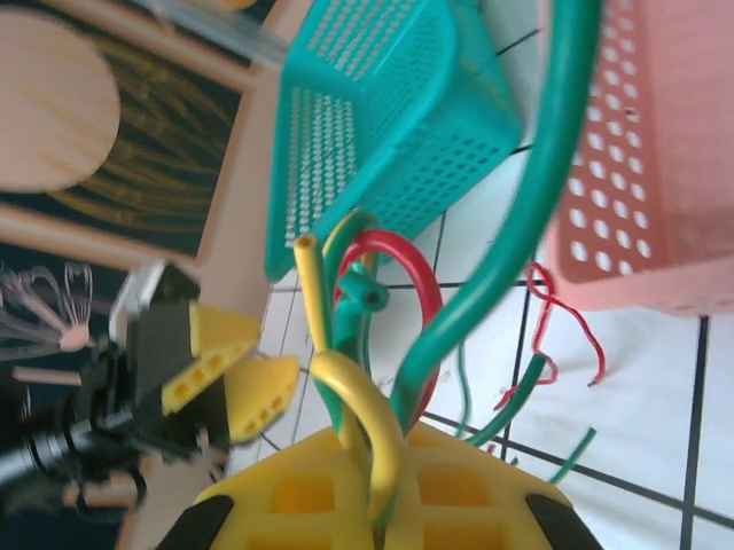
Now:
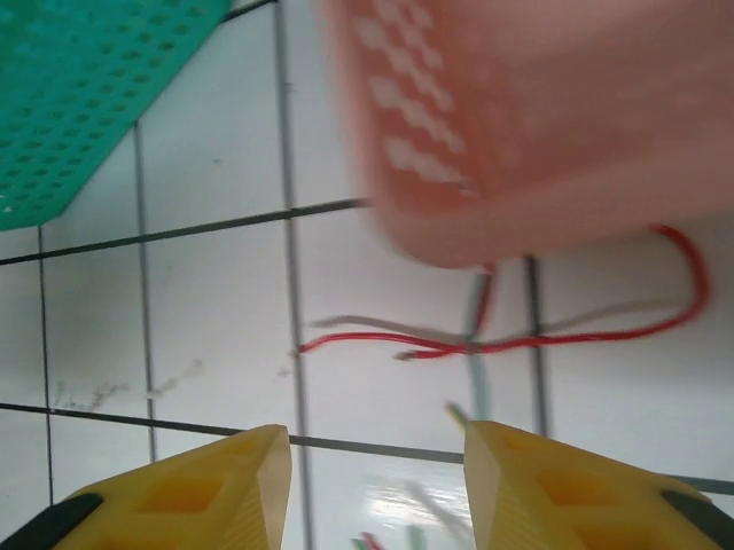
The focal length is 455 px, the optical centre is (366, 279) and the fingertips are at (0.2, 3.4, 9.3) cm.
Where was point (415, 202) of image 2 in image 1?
[581, 278]
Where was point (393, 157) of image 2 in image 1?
[576, 253]
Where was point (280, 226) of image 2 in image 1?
[520, 290]
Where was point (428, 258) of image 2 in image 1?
[579, 306]
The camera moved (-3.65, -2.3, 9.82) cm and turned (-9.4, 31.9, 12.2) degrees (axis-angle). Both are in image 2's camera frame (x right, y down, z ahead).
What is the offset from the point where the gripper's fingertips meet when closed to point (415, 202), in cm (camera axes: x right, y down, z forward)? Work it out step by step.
Same point in image 1: (581, 278)
Lens distortion: small
Corrected for the turn = (581, 278) rotated by (9.4, -31.9, -12.2) degrees = (303, 189)
Parallax in x = 303 − 415 = -112 px
Pixels from centre = 303 − 366 = -63 px
Depth = (focal length × move right − pixels from centre × move ahead) ÷ parallax = (455 × (-3.65) − (-63) × 9.82) ÷ (-112) = (-1660.75 − (-618.66)) ÷ (-112) = -1042.09 ÷ (-112) = 9.3 cm
Right of the camera = (x − centre x) × depth ÷ focal length = (415 − 366) × 9.3 ÷ 455 = 1.0 cm
Down from the camera = (y − centre y) × depth ÷ focal length = (202 − 279) × 9.3 ÷ 455 = -1.6 cm
Offset = (right, down, depth) − fingertips = (1.0, -1.6, 9.3) − (0.2, 3.4, 9.3) = (0.8, -5.0, 0.0) cm
Would the fingertips close on that exact spot? no
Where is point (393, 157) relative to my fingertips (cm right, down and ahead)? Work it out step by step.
Same point in image 1: (576, 253)
Lens distortion: small
Corrected for the turn = (576, 253) rotated by (9.4, -31.9, -12.2) degrees = (295, 165)
Parallax in x = 295 − 393 = -98 px
Pixels from centre = 295 − 366 = -71 px
Depth = (focal length × move right − pixels from centre × move ahead) ÷ parallax = (455 × (-3.65) − (-71) × 9.82) ÷ (-98) = (-1660.75 − (-697.22)) ÷ (-98) = -963.53 ÷ (-98) = 9.8 cm
Right of the camera = (x − centre x) × depth ÷ focal length = (393 − 366) × 9.8 ÷ 455 = 0.6 cm
Down from the camera = (y − centre y) × depth ÷ focal length = (157 − 279) × 9.8 ÷ 455 = -2.6 cm
Offset = (right, down, depth) − fingertips = (0.6, -2.6, 9.8) − (0.2, 3.4, 9.3) = (0.4, -6.0, 0.5) cm
Would the fingertips close on that exact spot? no
